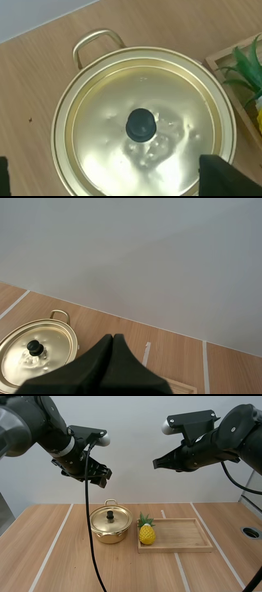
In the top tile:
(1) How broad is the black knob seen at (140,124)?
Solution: around 2.6 cm
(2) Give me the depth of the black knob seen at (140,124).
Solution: around 28.9 cm
